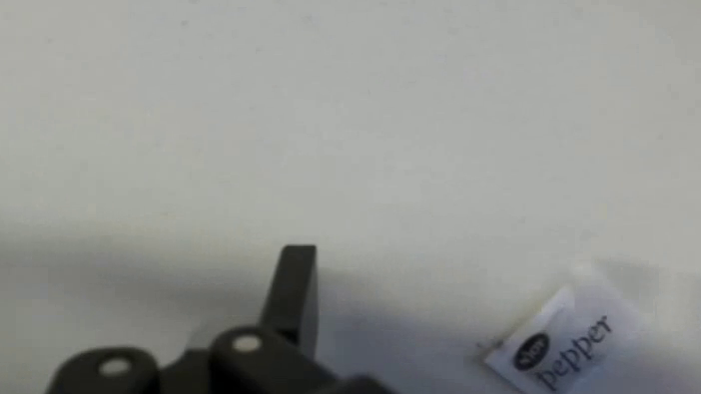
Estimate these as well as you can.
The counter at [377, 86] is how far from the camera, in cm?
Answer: 17.2 cm from the camera.
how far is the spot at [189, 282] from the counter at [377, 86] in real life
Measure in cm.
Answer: About 7.1 cm, straight-line.
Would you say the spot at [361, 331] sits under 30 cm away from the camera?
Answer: Yep.
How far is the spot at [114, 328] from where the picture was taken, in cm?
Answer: It's about 19.8 cm away.
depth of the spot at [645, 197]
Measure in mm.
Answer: About 181 mm from the camera.
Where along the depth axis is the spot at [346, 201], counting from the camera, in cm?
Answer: Somewhere near 18.3 cm.
